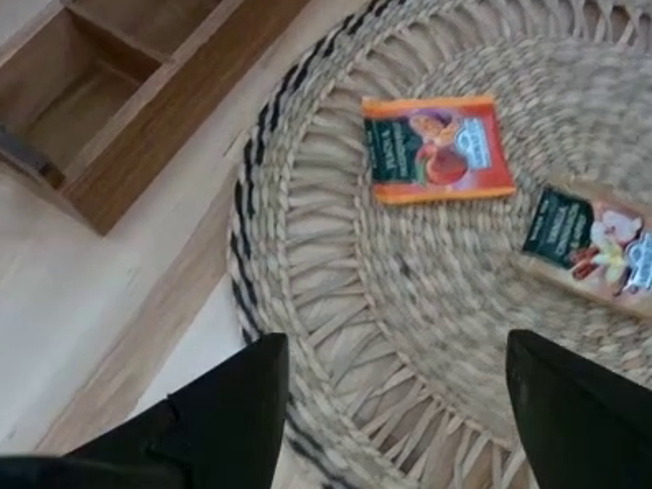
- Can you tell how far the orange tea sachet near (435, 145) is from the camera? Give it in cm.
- The depth is 28.7 cm.
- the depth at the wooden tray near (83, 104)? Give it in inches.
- About 11.4 in.
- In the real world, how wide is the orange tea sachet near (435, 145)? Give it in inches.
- Probably around 2.8 in.
